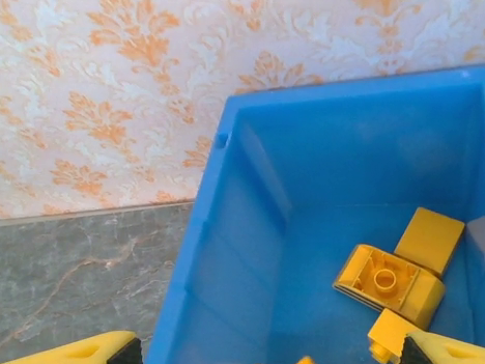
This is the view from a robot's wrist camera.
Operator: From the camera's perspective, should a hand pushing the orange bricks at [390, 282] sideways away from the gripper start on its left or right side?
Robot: left
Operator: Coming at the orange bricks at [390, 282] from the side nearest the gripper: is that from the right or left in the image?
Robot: left
